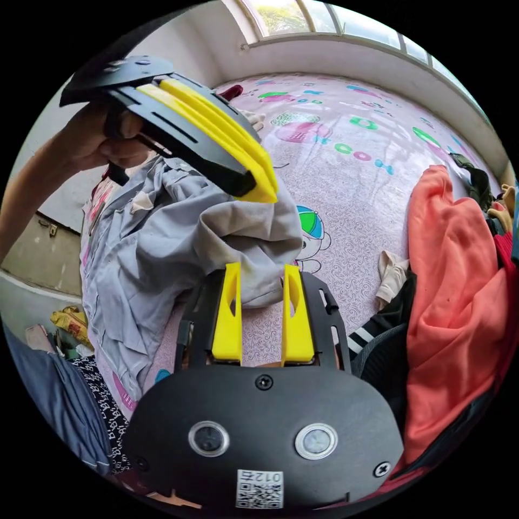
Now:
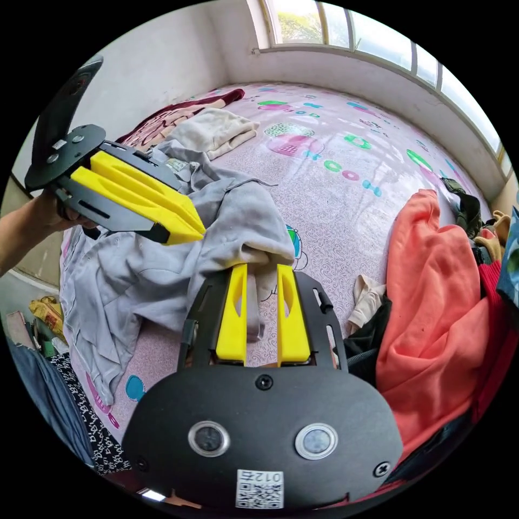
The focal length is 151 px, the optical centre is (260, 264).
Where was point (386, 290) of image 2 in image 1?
[409, 264]
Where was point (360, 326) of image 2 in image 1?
[388, 301]
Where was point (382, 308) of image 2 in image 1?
[408, 283]
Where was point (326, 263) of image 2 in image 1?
[349, 241]
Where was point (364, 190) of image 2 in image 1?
[377, 168]
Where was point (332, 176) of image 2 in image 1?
[344, 158]
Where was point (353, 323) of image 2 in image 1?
[381, 299]
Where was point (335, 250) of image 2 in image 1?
[356, 228]
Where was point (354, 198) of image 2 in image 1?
[369, 177]
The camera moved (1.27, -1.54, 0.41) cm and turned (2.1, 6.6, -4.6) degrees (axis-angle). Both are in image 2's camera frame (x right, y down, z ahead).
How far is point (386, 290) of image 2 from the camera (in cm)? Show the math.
Same point in image 1: (409, 264)
Lens distortion: too large to triangulate
Depth: about 18.4 cm
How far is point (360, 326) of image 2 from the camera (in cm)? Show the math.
Same point in image 1: (388, 301)
Lens distortion: too large to triangulate
Depth: about 16.8 cm
